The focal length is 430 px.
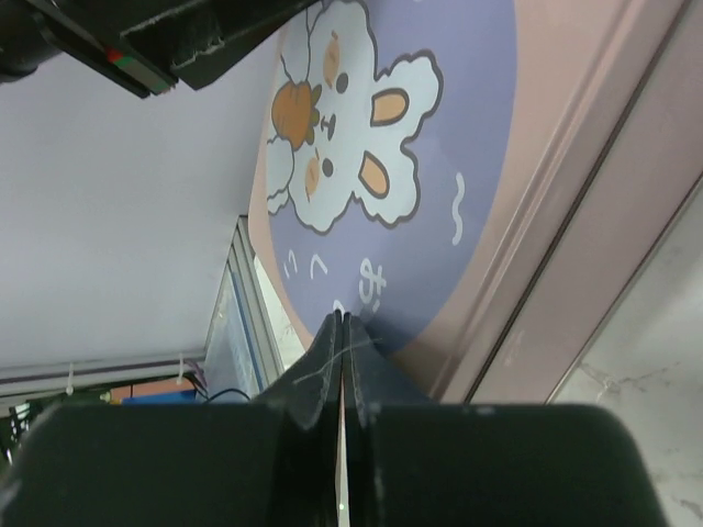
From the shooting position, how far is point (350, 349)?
108 mm

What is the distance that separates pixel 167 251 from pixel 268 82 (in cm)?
23.5

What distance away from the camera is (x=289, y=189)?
19.7 centimetres

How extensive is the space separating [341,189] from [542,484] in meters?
0.135

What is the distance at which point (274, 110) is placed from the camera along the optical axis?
21.2 centimetres

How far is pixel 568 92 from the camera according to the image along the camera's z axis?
3.23 inches

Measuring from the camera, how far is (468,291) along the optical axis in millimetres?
104

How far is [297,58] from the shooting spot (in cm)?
18.8

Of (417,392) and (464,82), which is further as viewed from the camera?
(464,82)

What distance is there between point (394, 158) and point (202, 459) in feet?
0.362

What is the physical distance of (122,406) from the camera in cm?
3.4

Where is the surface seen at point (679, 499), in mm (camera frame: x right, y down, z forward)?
(88, 63, 114)

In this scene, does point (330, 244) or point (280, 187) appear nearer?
point (330, 244)

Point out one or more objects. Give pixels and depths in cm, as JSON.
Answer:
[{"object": "white rabbit", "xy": [352, 165], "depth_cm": 15.0}]

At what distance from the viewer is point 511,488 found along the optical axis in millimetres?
30

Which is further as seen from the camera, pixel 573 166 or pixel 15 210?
pixel 15 210

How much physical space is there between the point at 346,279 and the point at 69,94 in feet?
1.066

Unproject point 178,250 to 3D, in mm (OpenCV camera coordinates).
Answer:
(-203, -16, 507)
